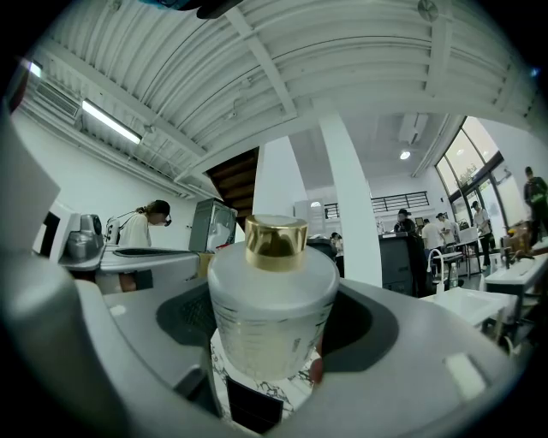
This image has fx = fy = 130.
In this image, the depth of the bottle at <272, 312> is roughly 45 mm.
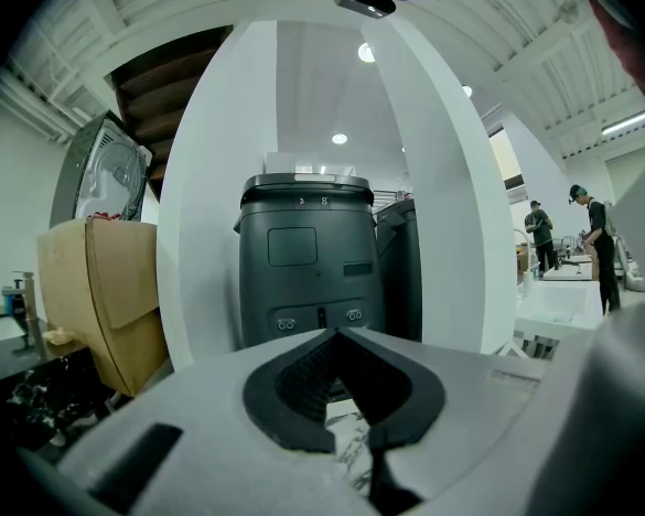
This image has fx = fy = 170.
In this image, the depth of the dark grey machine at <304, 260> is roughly 534 mm.
